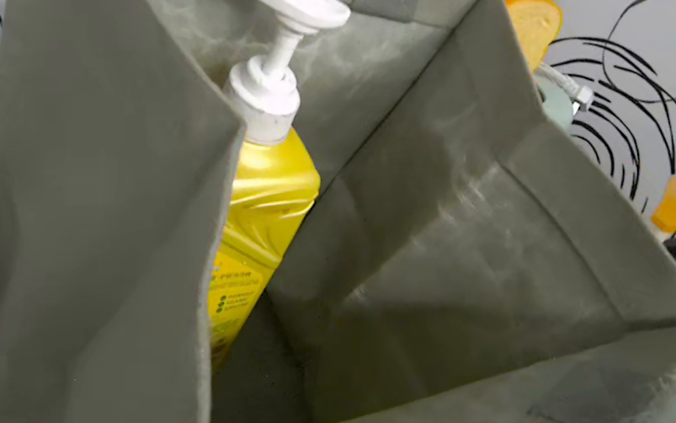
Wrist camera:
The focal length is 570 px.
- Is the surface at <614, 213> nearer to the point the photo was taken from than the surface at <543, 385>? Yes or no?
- no
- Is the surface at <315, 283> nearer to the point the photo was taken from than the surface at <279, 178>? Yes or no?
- no
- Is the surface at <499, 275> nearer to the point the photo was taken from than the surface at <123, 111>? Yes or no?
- no
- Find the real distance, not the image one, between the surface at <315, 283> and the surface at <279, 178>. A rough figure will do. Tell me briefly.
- Looks like 17 centimetres.
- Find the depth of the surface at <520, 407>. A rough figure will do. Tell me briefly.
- It's roughly 22 centimetres from the lens.
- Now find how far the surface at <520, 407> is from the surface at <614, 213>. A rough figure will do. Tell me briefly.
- My estimate is 9 centimetres.
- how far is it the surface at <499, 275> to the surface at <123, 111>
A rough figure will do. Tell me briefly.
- Looks like 21 centimetres.
